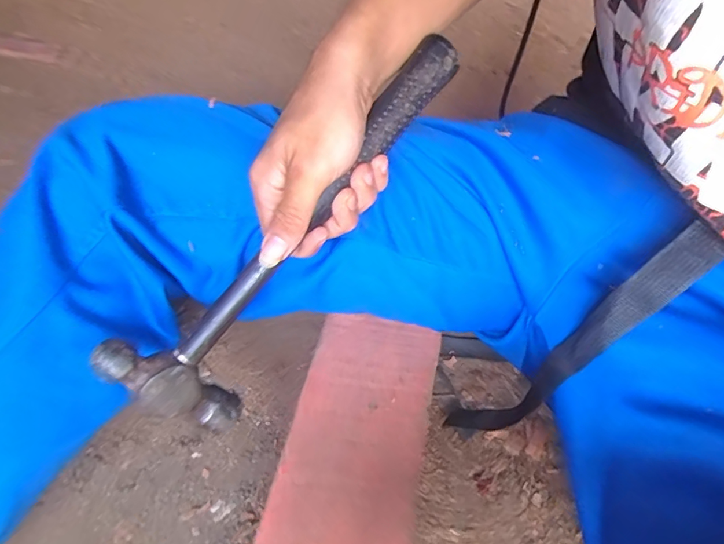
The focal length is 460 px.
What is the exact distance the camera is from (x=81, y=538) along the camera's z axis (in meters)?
0.33

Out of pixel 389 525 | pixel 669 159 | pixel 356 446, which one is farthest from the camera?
pixel 356 446

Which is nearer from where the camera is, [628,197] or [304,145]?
[304,145]

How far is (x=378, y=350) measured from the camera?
36.6 centimetres

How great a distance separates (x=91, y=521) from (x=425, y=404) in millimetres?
256

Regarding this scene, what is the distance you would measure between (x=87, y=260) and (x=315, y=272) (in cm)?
15.0

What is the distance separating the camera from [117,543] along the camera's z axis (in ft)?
1.06

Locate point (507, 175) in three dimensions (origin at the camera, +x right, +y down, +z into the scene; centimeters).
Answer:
(11.2, -7.4, 35.2)

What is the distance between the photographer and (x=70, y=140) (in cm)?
30.4

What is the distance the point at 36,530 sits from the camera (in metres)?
0.33

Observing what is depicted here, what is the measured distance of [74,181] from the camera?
0.30m

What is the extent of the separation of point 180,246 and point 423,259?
0.566 feet

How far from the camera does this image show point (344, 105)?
274mm

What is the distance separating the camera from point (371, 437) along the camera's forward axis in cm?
32.1

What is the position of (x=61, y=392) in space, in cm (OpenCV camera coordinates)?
(-19.1, 7.6, 29.3)

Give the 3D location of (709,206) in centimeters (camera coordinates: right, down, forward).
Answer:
(17.2, -3.2, 22.4)

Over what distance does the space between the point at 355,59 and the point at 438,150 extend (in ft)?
0.38

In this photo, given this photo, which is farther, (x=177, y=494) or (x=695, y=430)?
(x=177, y=494)

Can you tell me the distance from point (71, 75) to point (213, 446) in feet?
2.04

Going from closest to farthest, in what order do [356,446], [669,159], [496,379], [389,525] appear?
1. [669,159]
2. [389,525]
3. [356,446]
4. [496,379]

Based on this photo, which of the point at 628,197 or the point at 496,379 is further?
the point at 496,379

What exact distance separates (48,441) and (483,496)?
0.30 metres

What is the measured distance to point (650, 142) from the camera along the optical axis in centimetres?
23.4
